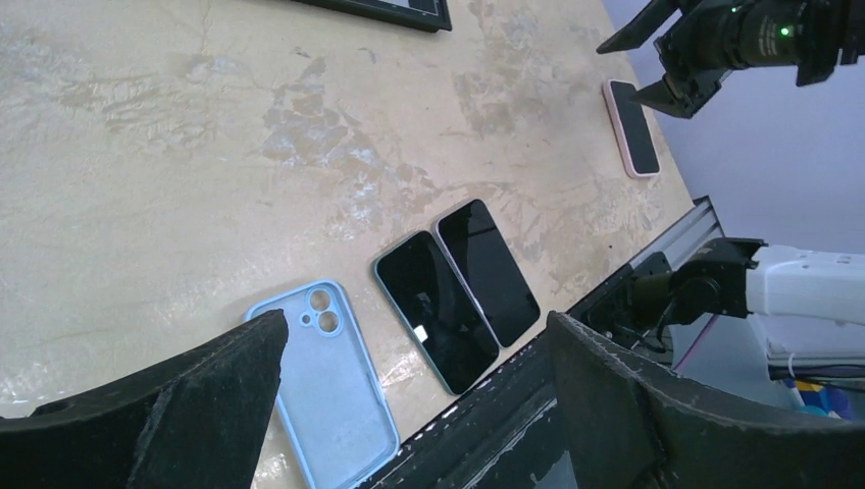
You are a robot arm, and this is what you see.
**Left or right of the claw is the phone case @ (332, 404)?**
left

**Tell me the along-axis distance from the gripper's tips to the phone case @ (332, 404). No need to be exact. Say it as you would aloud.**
five centimetres

